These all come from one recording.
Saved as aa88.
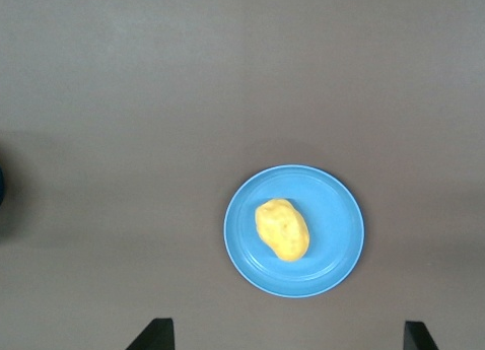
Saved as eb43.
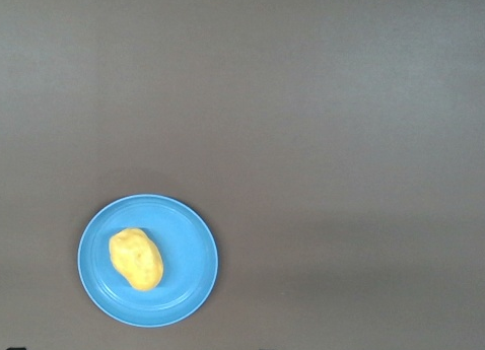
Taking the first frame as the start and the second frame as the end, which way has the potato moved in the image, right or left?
left
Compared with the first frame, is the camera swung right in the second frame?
yes
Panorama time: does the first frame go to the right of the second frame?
no
